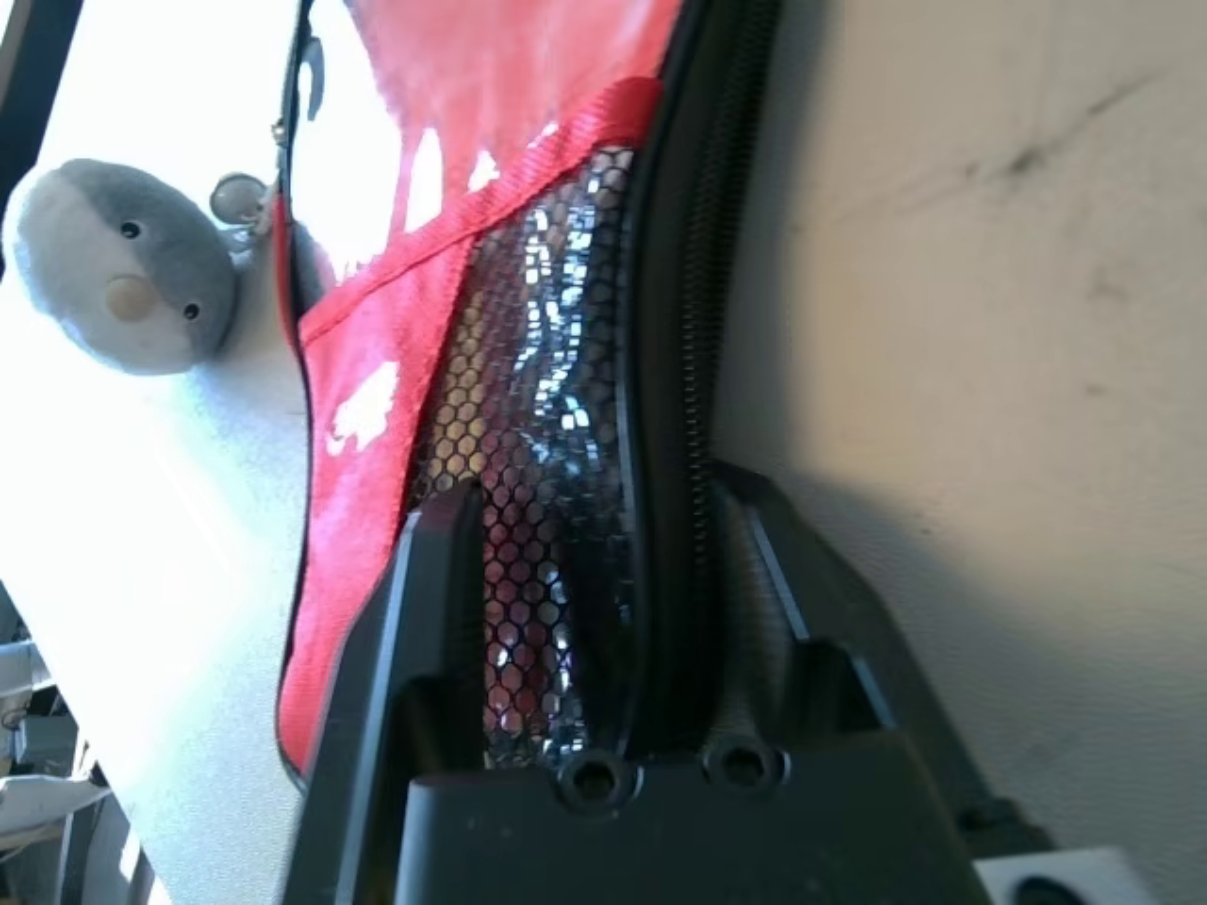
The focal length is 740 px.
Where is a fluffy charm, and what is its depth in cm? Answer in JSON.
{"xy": [123, 264], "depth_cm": 22.3}
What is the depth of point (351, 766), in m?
0.073
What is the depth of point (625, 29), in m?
0.137
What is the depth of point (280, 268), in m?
0.241
